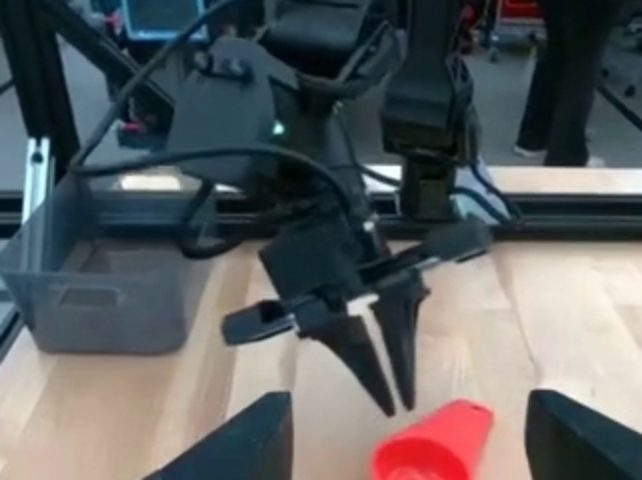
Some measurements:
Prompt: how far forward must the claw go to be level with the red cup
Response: 0.240 metres

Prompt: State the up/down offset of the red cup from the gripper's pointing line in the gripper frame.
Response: down by 0.172 metres

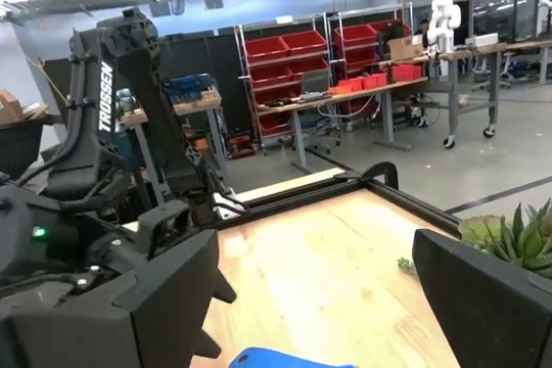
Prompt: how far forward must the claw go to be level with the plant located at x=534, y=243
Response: 0.173 metres

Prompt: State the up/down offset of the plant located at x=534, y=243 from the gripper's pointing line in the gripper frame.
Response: down by 0.103 metres

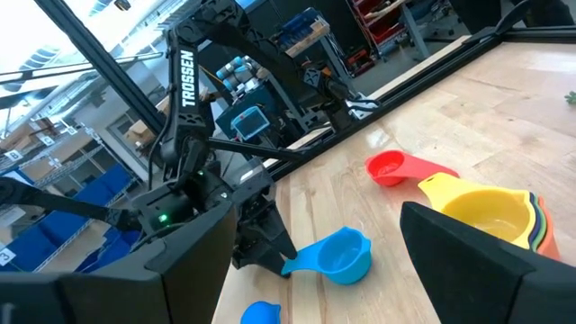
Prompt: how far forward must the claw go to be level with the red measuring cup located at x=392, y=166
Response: 0.318 metres

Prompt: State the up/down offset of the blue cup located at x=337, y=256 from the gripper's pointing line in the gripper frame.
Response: down by 0.183 metres

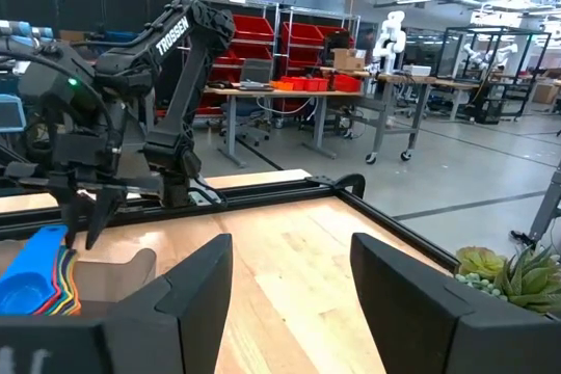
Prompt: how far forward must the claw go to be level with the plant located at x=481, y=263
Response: 0.257 metres

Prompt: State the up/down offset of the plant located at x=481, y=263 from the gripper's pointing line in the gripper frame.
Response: down by 0.175 metres

